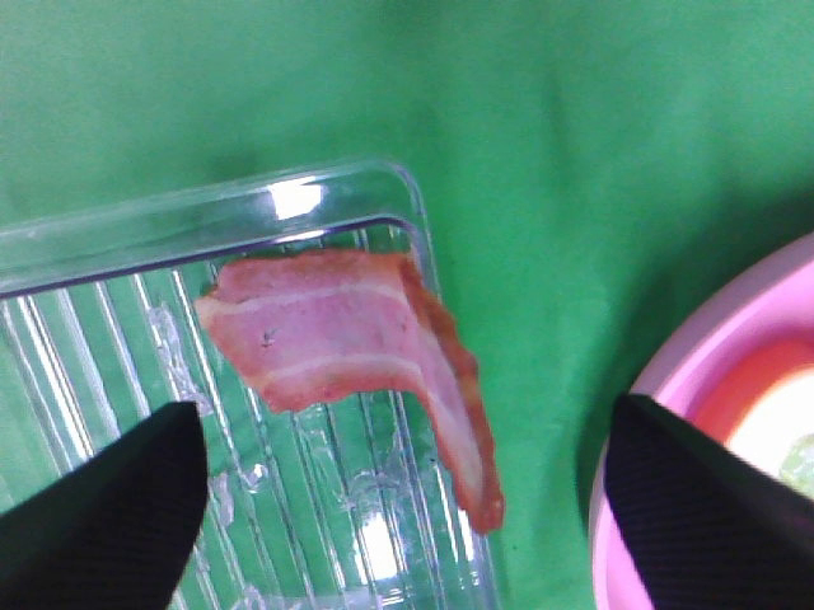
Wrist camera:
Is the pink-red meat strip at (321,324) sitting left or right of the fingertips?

left

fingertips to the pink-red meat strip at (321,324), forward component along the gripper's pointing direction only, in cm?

7.0cm

